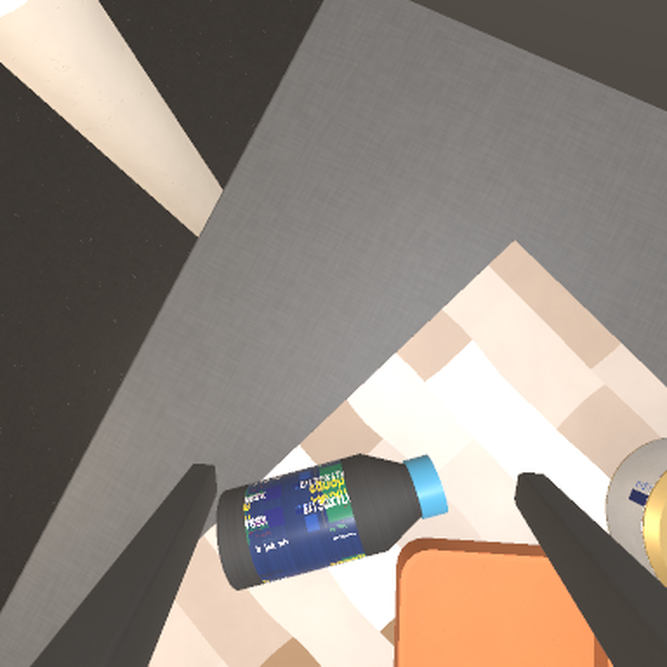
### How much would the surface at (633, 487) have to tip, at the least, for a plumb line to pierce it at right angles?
90°.

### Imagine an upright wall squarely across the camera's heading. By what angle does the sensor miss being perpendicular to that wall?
3°.

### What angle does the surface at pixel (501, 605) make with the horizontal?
0°.

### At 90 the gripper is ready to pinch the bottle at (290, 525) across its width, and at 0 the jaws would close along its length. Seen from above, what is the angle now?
16°.

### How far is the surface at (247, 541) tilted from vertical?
76°.

